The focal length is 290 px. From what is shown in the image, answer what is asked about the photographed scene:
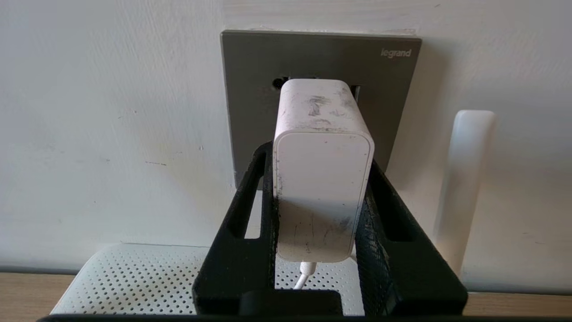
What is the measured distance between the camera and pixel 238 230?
0.084 metres

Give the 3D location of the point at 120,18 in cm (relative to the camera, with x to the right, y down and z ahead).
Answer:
(-8.1, -7.2, 14.0)

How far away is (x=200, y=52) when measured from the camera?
14.7 cm

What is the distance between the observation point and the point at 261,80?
14.6 centimetres

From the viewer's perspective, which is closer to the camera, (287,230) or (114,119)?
(287,230)

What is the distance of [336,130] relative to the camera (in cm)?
8.7

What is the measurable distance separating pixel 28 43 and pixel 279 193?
0.158m

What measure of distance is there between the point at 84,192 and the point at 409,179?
0.225 metres

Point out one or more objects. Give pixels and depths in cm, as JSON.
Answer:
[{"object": "router", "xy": [134, 282], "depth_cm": 20.7}, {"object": "wall socket", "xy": [250, 90], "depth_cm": 14.9}, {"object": "adapter", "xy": [323, 188], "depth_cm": 9.6}]

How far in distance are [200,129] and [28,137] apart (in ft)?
0.364

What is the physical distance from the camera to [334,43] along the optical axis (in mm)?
134

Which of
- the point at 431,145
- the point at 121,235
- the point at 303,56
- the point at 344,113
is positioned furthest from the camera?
the point at 121,235

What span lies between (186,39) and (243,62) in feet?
0.104

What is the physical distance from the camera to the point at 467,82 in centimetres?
15.4

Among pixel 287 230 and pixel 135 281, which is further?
pixel 135 281

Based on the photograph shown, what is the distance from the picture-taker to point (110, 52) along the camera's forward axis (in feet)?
0.490

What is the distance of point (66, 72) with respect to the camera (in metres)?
0.157

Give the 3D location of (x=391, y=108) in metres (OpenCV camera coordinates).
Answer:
(0.054, -0.029, 0.151)
